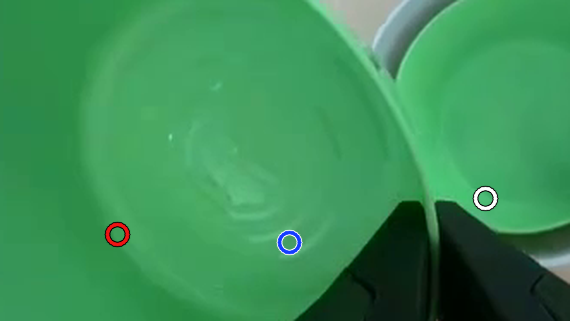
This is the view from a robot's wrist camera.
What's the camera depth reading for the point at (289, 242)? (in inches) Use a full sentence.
As far as I can tell, the point at (289, 242) is 6.1 in from the camera.
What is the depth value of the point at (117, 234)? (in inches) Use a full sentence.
In this image, the depth of the point at (117, 234) is roughly 6.6 in.
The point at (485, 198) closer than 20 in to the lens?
Yes
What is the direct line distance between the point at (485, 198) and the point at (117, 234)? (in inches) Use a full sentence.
distance from the point at (485, 198) to the point at (117, 234) is roughly 7.6 in
